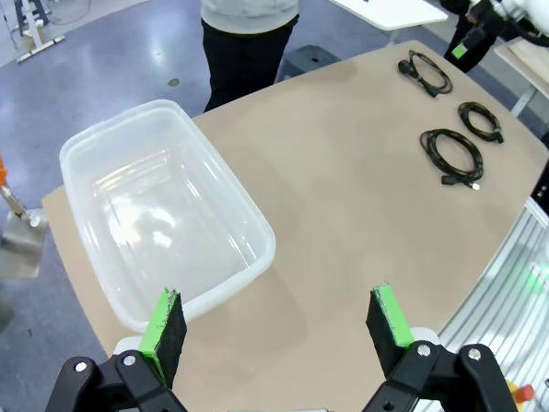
Which sits closer to the camera, the spot at pixel column 15, row 153 or the spot at pixel column 274, row 60, in this frame?

The spot at pixel column 274, row 60

Say the depth of the spot at pixel column 240, row 278. Report lengths in cm.

37.0 cm

Is the spot at pixel column 229, row 11 or the spot at pixel column 3, row 299 the nearer one?

The spot at pixel column 229, row 11

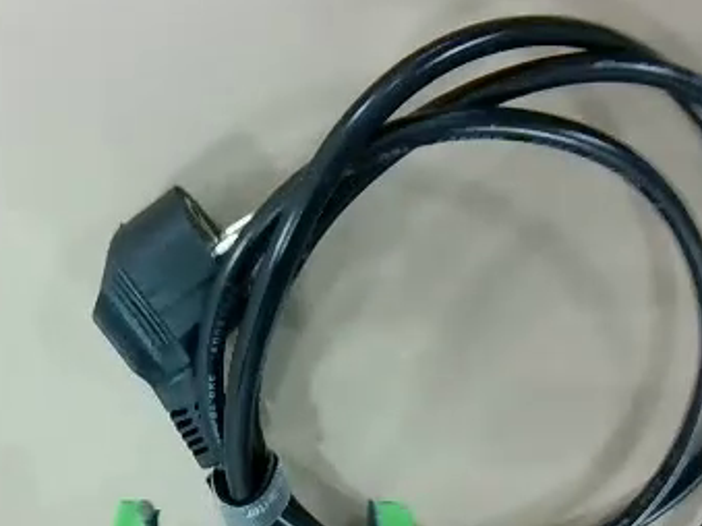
Say the depth of the spot at pixel column 38, row 65. Report lengths in cm.

18.6 cm

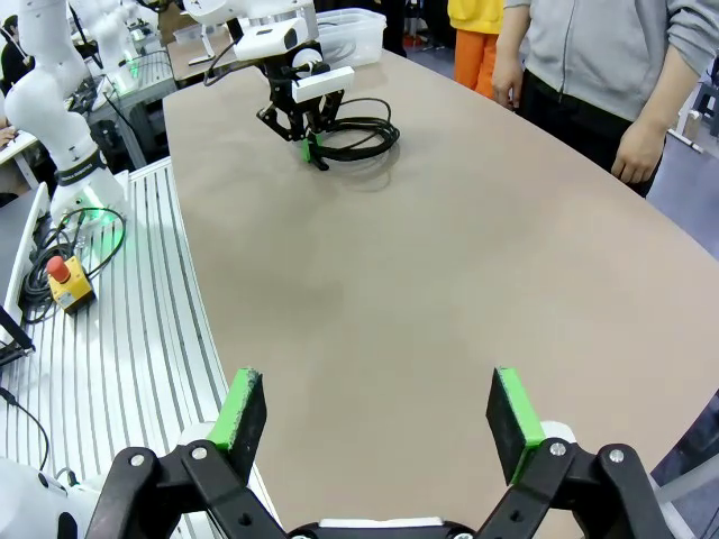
Say the depth of the spot at pixel column 43, row 130. Report lengths in cm.

61.8 cm

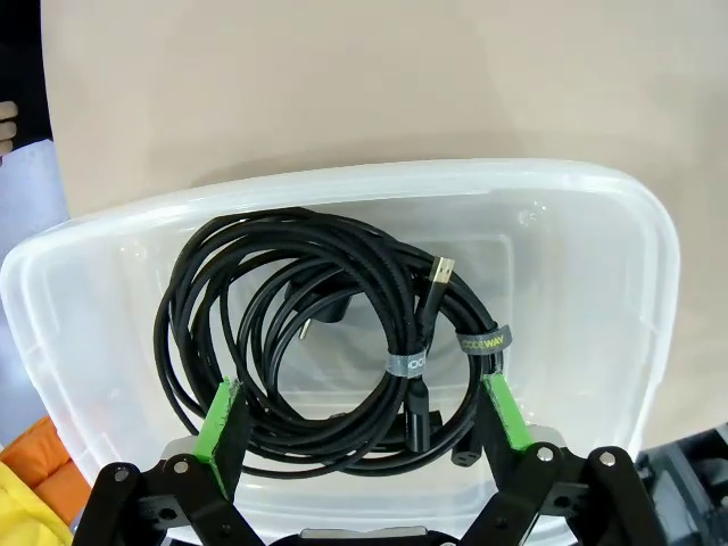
Say the depth of the spot at pixel column 468, row 63. Report lengths in cm.

21.2 cm

